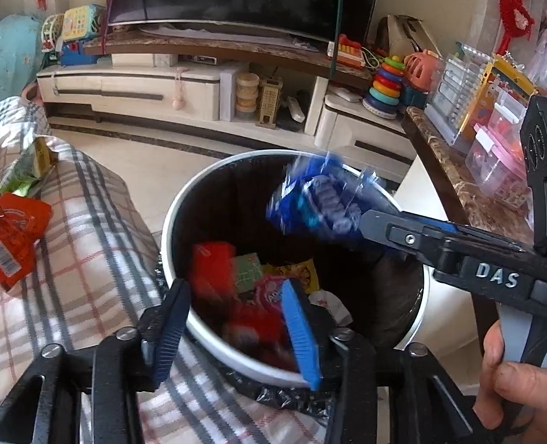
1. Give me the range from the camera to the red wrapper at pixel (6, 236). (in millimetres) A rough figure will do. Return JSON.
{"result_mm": 113}
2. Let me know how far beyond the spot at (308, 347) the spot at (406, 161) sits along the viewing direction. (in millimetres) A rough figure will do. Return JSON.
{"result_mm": 889}
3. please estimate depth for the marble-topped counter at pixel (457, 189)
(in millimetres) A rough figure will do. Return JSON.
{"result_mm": 420}
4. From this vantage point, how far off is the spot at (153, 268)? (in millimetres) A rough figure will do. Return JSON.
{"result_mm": 181}
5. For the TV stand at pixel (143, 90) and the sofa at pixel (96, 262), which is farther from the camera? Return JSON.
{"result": "TV stand"}
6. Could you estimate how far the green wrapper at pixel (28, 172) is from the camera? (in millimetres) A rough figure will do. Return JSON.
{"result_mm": 178}
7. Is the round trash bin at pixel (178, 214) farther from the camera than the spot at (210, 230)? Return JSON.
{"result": false}
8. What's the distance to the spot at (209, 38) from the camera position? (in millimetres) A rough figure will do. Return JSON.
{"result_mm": 836}
